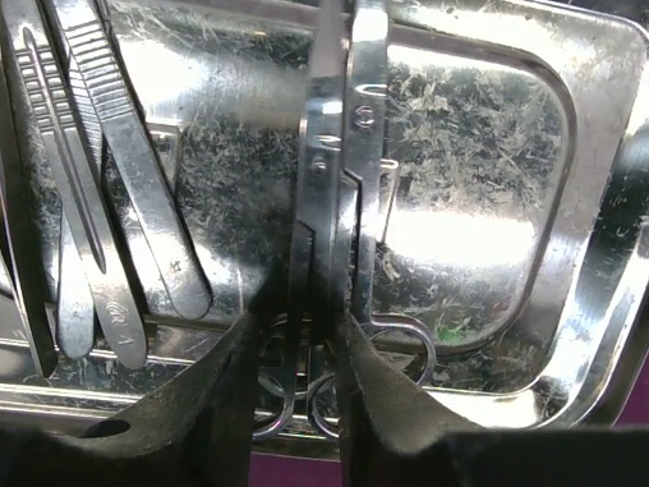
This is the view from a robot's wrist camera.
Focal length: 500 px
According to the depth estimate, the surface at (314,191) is 13.7 centimetres from the camera.
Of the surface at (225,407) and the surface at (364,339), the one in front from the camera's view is the surface at (225,407).
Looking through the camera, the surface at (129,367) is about 15.2 centimetres away.
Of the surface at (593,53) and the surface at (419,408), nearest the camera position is the surface at (419,408).
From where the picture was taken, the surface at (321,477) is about 17.3 centimetres away.
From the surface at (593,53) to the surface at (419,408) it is 11.1 centimetres.
